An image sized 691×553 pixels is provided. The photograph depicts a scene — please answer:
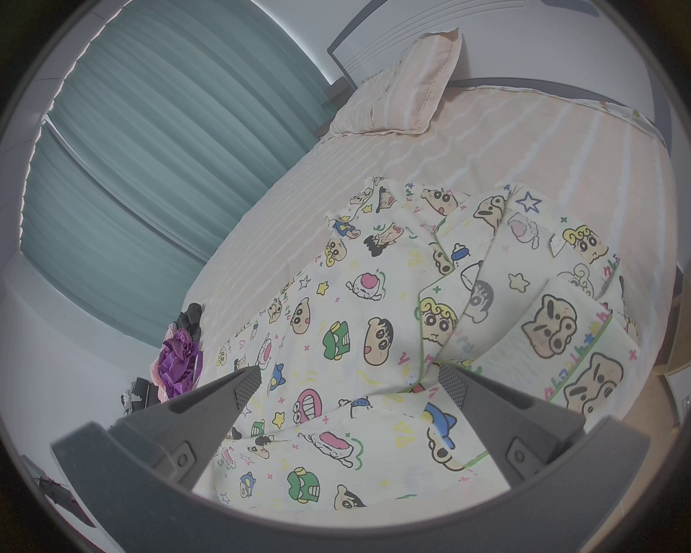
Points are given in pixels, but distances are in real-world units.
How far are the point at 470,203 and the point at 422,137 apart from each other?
0.294m

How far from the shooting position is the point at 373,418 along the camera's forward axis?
0.138 meters

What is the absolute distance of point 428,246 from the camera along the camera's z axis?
0.197 metres

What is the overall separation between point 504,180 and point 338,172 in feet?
1.415

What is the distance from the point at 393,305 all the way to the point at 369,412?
4.29 inches

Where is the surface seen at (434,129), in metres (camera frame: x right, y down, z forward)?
(0.213, -0.348, 0.343)

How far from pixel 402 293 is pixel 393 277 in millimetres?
25

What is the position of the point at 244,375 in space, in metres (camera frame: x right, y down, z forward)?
(-0.047, 0.046, 0.073)

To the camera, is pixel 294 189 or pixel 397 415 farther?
pixel 294 189

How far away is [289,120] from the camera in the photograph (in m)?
1.120

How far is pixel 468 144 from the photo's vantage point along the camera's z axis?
0.259m

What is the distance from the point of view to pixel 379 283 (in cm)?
22.3

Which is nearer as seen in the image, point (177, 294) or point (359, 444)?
point (359, 444)

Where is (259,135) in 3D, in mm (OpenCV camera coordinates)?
(-623, -1026, 1076)

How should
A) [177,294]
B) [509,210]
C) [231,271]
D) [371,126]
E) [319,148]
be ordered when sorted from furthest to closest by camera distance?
[177,294] → [319,148] → [231,271] → [371,126] → [509,210]

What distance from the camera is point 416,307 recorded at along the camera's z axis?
0.569ft

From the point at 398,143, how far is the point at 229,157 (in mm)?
1310

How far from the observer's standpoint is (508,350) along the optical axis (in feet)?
0.316

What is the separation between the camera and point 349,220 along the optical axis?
32.9cm

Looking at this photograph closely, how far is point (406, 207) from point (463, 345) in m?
0.175

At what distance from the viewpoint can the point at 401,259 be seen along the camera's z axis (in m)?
0.214

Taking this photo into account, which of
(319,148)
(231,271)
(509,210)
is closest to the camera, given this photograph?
(509,210)
